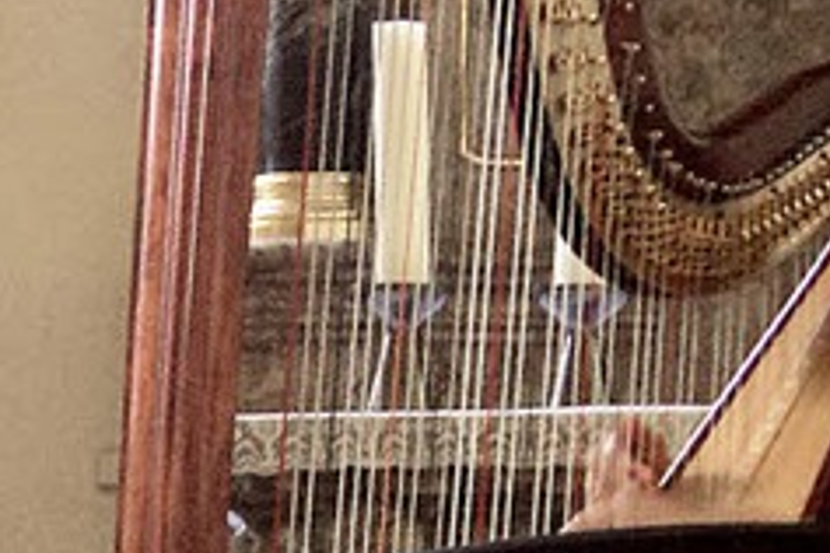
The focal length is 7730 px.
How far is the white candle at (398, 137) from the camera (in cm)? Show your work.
Opposite edges: (399, 20), (403, 290)
Real span ≈ 36.6 cm
Span in pixels = √((403 - 399)² + (290 - 20)²) = 270 px
Distance from the camera = focal length · real span / span in pixels = 7730 · 36.6 / 270 = 1047.8 cm
